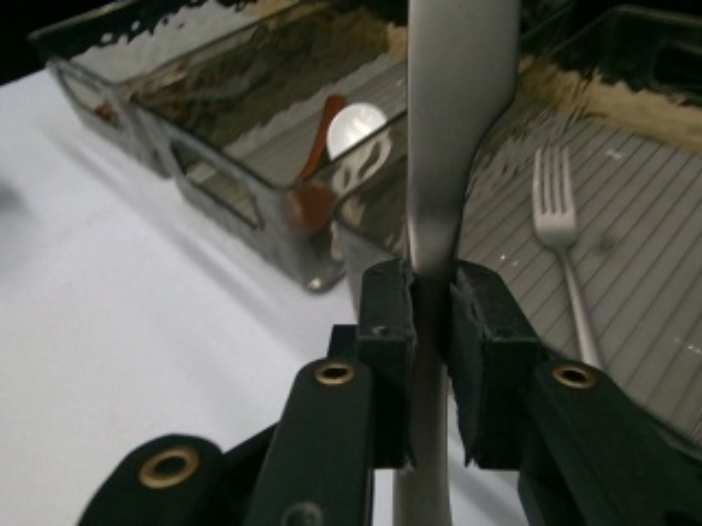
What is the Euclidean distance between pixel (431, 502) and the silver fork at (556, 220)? 0.217 m
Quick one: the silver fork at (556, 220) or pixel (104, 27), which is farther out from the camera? Pixel (104, 27)
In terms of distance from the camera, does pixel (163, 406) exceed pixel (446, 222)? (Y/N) Y
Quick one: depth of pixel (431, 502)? 0.098 m
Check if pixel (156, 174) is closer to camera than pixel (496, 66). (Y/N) N
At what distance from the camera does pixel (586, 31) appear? 0.286 m
